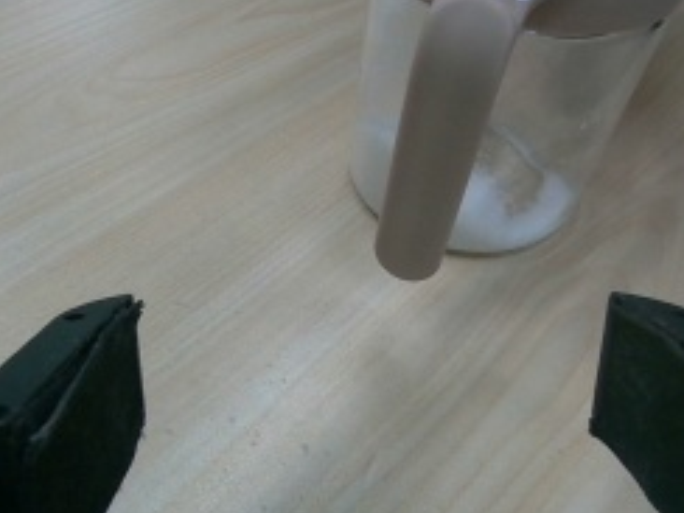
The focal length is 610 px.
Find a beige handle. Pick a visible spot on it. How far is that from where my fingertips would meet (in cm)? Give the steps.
Where the fingertips would meet: pixel (374, 323), depth ~ 11.4 cm
Beige handle: pixel (477, 18), depth ~ 11.5 cm
Forward = object depth - fingertip depth = 11.5 - 11.4 = 0.1 cm
Right of the fingertips ~ 2.0 cm
Down from the fingertips ~ -5.8 cm
Straight-line distance = sqrt(forward**2 + right**2 + down**2) = sqrt(0.1**2 + 2.0**2 + (-5.8)**2) = 6.1 cm
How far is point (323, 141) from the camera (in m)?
0.230
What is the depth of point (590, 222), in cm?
21.0
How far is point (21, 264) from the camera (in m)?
0.181
